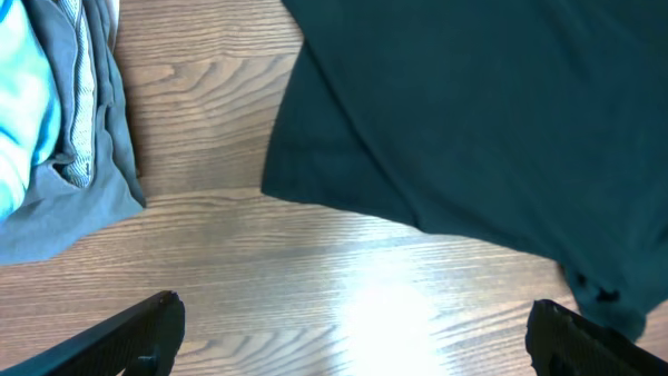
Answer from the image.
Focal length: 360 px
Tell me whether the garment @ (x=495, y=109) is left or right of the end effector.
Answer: right
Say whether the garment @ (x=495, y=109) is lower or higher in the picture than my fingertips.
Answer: higher
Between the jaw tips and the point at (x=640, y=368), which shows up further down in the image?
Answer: the point at (x=640, y=368)
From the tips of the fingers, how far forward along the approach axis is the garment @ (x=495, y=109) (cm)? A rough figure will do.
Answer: 29
